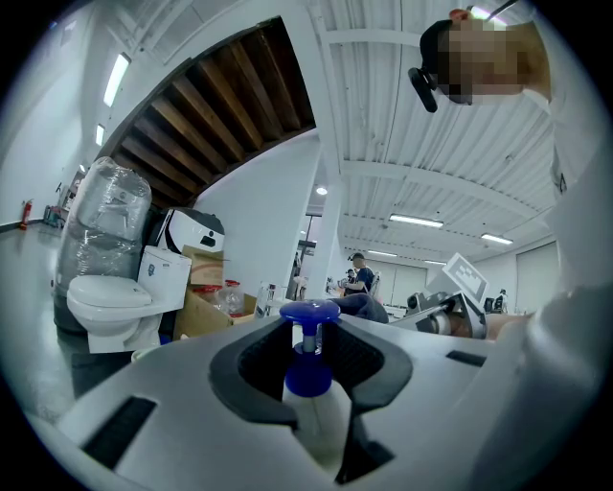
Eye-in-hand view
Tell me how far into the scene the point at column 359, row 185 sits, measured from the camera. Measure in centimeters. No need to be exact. 256 cm
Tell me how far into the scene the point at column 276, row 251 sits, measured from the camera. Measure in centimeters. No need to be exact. 129 cm
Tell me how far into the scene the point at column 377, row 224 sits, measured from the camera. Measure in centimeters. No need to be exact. 363 cm
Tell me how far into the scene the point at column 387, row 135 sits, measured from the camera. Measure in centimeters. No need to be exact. 142 cm
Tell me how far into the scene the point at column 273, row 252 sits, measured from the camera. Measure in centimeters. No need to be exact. 130 cm
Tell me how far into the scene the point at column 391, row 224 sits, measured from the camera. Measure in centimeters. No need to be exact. 335 cm
